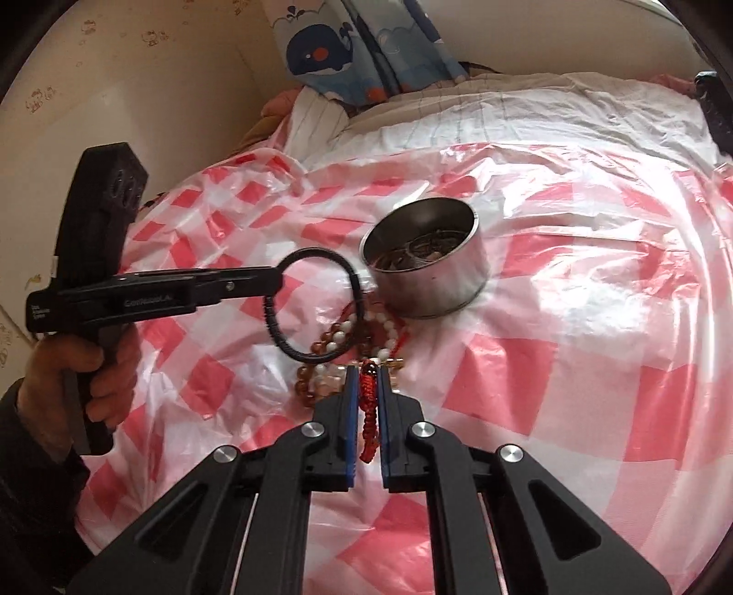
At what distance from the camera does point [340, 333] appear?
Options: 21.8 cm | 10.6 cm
21.8 cm
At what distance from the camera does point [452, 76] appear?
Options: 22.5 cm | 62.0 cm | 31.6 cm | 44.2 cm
62.0 cm
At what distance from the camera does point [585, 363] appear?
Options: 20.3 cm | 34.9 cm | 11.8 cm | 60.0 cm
11.8 cm
